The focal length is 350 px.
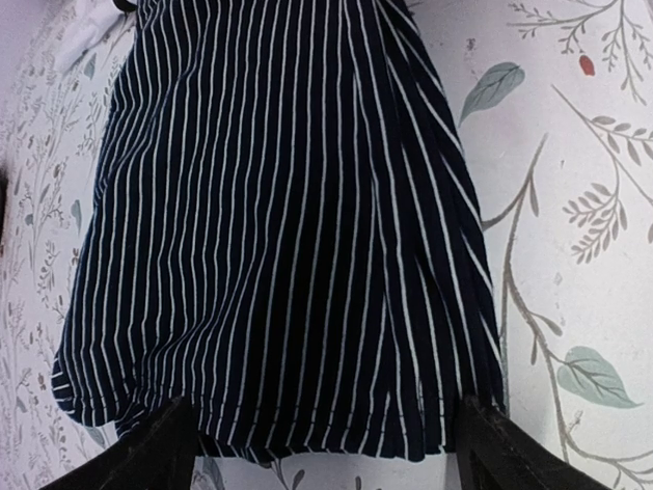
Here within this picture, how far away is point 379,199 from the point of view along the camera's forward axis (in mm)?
109

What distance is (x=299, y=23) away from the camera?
134 mm

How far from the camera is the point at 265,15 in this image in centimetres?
14.4

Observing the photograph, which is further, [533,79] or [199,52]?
[199,52]

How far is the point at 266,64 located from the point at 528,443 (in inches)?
6.40

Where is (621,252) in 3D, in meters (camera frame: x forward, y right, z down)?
(0.081, 0.089, 0.003)

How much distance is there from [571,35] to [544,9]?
0.59 inches

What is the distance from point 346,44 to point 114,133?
0.148 meters

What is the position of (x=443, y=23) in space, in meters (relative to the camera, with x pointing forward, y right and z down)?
(0.110, 0.044, -0.083)

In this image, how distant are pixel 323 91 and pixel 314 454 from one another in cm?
13.5

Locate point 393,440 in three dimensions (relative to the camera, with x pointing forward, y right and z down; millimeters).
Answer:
(102, 22, 64)

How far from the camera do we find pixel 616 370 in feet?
0.256

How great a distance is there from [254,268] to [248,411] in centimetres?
5.4

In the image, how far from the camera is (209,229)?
0.141 metres

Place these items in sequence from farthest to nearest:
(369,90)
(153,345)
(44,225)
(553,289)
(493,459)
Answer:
(44,225), (153,345), (369,90), (553,289), (493,459)

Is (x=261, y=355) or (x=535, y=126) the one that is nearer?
(x=535, y=126)

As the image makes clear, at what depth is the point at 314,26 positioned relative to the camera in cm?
13.0

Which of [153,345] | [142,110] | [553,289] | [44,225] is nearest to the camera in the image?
[553,289]

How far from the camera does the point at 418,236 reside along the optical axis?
0.103 meters

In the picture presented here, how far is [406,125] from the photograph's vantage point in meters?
0.107

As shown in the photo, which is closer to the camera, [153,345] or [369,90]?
[369,90]

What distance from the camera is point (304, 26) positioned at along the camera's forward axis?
0.435 feet

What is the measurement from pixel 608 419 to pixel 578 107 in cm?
10.0
